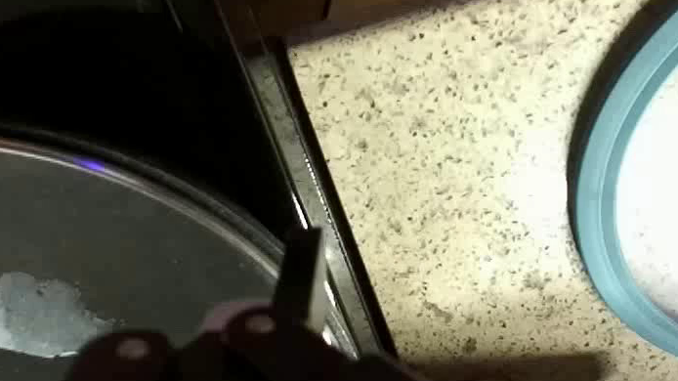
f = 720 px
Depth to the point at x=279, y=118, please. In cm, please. 31.4 centimetres
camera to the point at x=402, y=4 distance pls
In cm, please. 32.9 centimetres
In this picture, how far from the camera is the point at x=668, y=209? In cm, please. 36.6 centimetres
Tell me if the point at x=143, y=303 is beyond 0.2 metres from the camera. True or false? true
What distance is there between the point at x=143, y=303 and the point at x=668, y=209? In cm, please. 26.7 centimetres
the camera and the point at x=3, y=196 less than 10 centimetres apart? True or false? false
